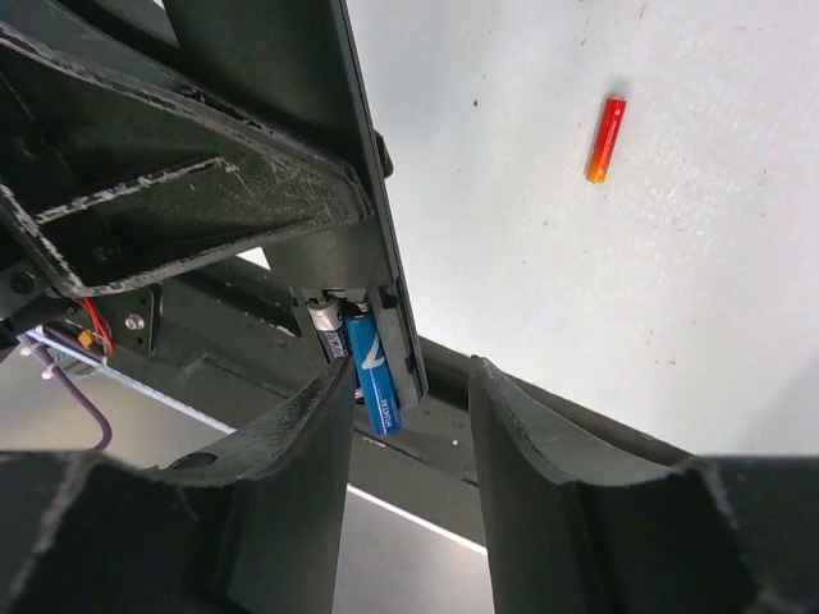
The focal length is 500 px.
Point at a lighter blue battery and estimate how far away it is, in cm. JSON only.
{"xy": [367, 352], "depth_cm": 15.7}
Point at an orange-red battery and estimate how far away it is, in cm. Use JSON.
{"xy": [616, 105], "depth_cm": 25.4}
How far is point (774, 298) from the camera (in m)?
0.28
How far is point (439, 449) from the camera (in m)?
0.39
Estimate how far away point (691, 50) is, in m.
0.24
